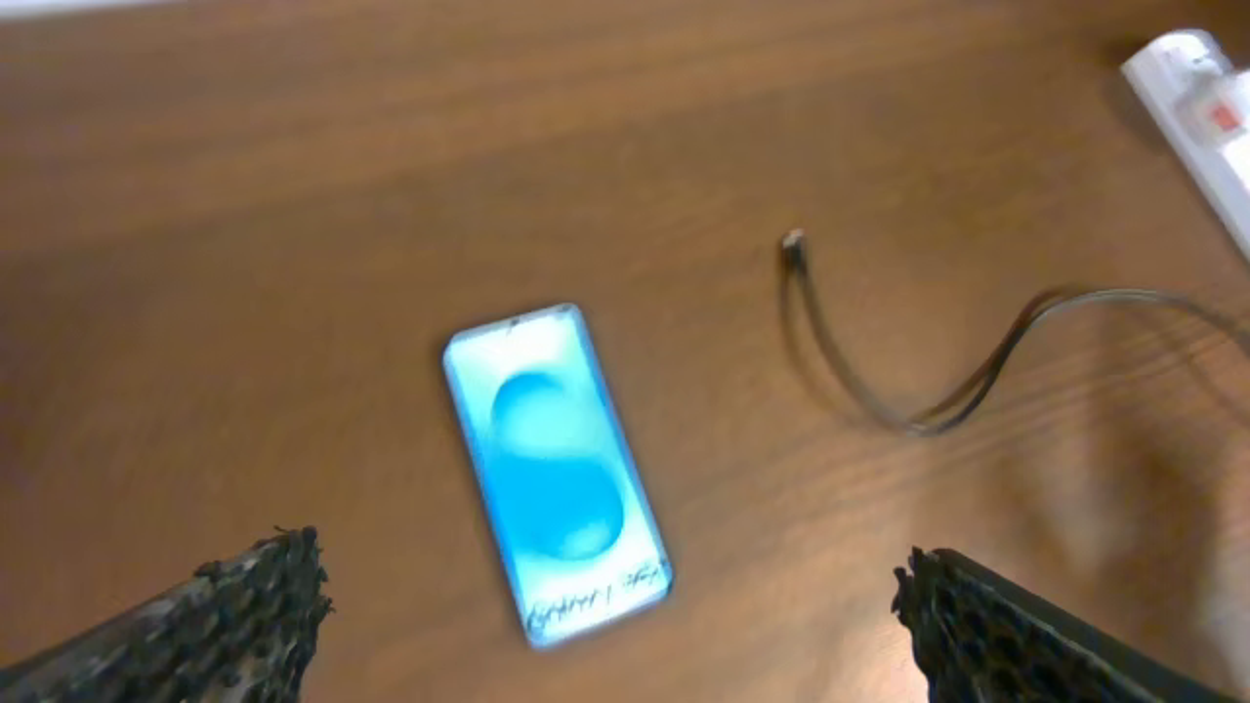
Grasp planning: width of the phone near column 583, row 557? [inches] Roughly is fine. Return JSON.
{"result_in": 3}

